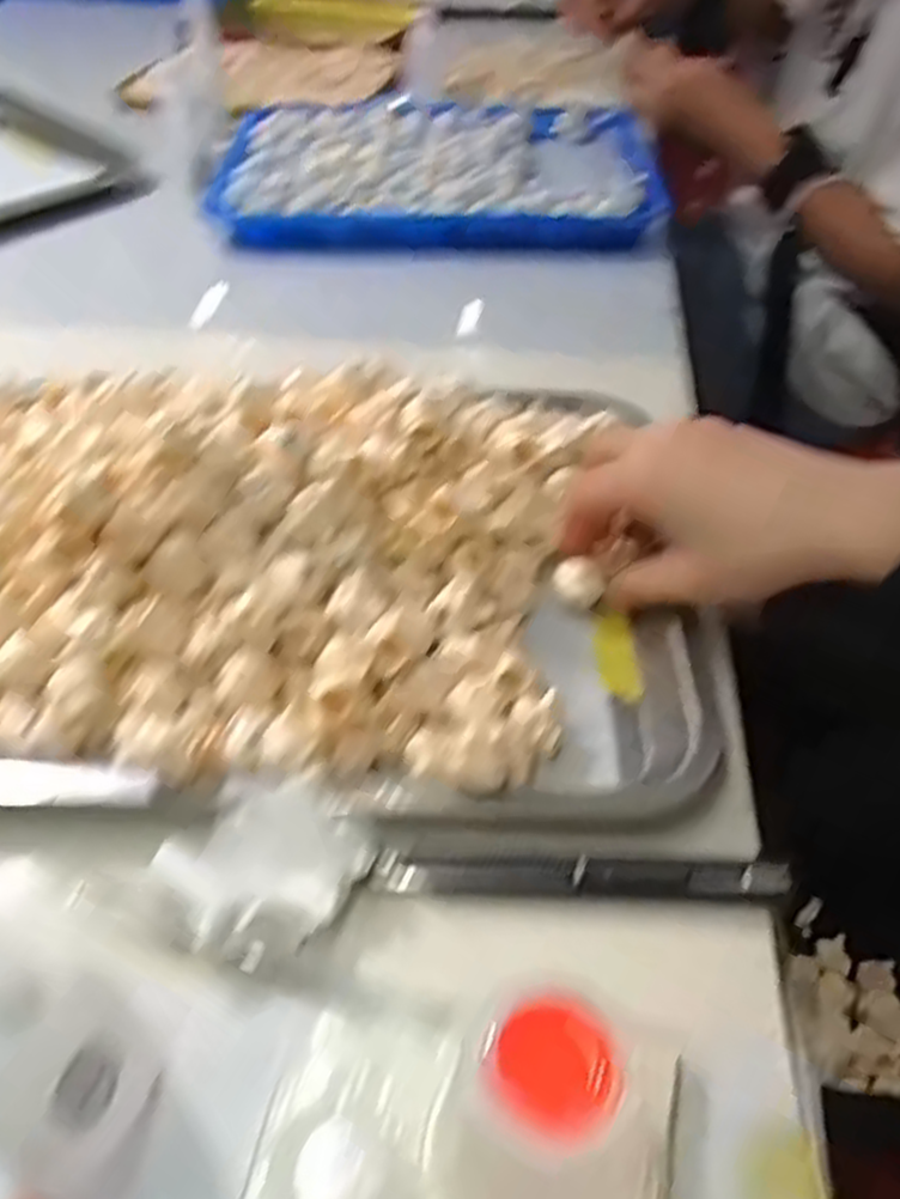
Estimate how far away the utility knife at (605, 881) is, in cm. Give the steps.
Edge pixels: (374, 871), (789, 881)
Physical size across the view ≈ 13.5 cm
Apparent size = √((789 - 374)² + (881 - 871)²) = 415 px
Focal length ≈ 950 px
Depth = focal length × physical size / apparent size = 950 × 13.5 / 415 = 30.9 cm
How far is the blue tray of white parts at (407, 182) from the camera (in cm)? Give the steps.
Edge pixels: (207, 188), (666, 196)
Physical size across the view ≈ 35.4 cm
Apparent size = √((666 - 207)² + (196 - 188)²) = 459 px
Depth = focal length × physical size / apparent size = 950 × 35.4 / 459 = 73.3 cm
